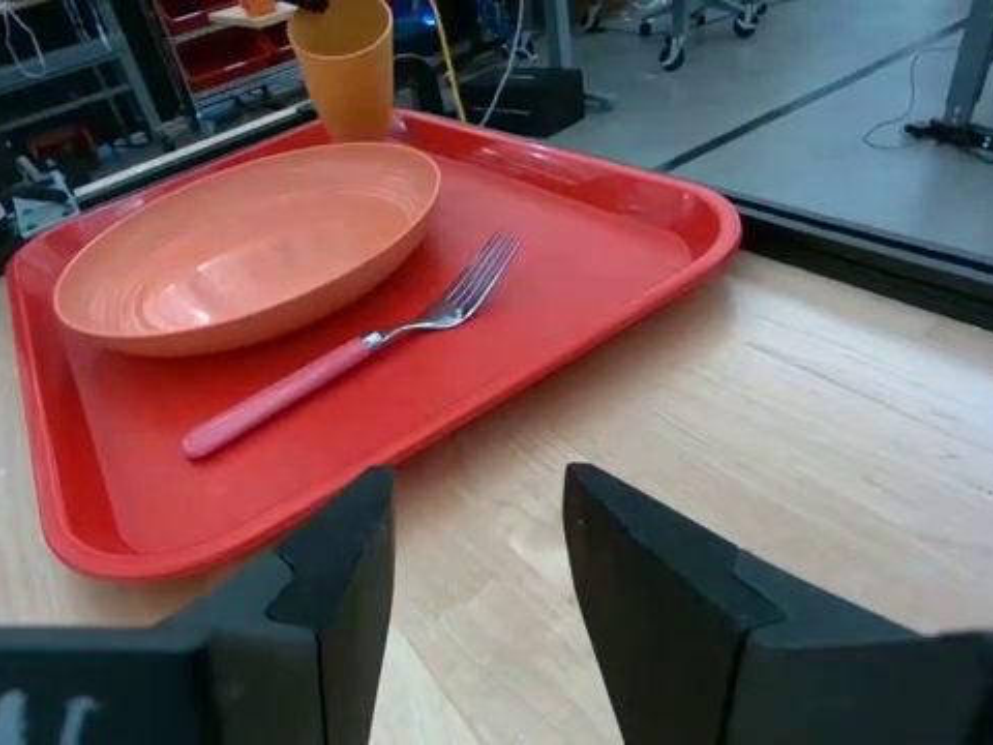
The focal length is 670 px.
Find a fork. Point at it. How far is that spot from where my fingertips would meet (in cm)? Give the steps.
Where the fingertips would meet: pixel (477, 491), depth ≈ 10.9 cm
Fork: pixel (454, 309), depth ≈ 34.6 cm
Ahead = object depth - fingertip depth = 34.6 - 10.9 = 23.7 cm
Right of the fingertips ≈ 1.1 cm
Down from the fingertips ≈ -5.3 cm
Straight-line distance = √(ahead² + right² + down²) = √(23.7² + 1.1² + (-5.3)²) = 24.3 cm
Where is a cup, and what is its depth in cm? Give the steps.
Location: (338, 38)
Opposite edges: (303, 70), (392, 70)
Apparent size = 392 - 303 = 89 px
Physical size ≈ 7.1 cm
Distance from the camera = focal length · physical size / apparent size = 670 · 7.1 / 89 = 53.4 cm
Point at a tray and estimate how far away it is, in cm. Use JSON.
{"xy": [627, 230], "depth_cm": 37.6}
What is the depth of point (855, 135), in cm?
228.9
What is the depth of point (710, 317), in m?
0.303
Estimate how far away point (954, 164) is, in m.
2.000
